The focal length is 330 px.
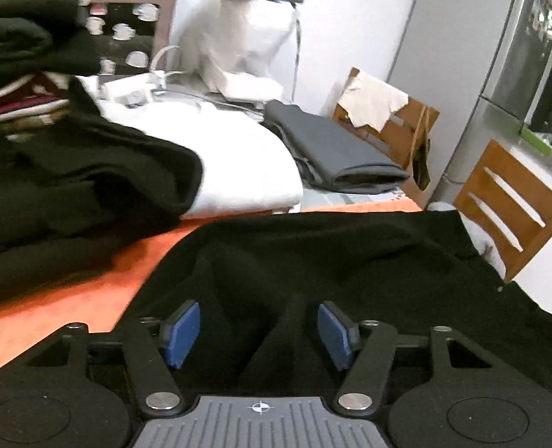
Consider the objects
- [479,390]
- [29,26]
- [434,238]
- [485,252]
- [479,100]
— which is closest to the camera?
[479,390]

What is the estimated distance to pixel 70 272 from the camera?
0.788 feet

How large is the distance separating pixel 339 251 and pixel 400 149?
0.858 metres

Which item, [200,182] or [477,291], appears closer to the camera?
[200,182]

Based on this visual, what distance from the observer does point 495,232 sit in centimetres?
93.8

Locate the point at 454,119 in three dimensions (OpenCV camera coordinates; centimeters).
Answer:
(71.8, -41.8, 113.1)

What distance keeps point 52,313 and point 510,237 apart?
119.0cm

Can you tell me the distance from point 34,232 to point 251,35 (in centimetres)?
61.8

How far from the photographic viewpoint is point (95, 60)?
309mm

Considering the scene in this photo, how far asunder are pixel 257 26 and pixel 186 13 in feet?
1.251

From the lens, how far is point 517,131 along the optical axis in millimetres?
1271

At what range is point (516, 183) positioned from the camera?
885mm

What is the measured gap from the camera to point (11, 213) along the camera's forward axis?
0.673ft

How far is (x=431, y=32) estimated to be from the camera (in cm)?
111.0

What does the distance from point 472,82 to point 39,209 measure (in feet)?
4.460

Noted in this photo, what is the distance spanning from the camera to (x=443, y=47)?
108.4 cm

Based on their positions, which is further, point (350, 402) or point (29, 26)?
point (29, 26)

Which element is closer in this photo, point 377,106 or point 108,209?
point 108,209

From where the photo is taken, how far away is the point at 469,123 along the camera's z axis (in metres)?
1.079

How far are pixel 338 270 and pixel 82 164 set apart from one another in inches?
11.01

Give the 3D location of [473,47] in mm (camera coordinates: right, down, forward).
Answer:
(778, -686, 971)

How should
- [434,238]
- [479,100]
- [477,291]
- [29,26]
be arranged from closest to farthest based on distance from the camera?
1. [29,26]
2. [477,291]
3. [434,238]
4. [479,100]

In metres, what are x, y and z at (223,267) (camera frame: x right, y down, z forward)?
(-0.046, 0.038, 0.288)
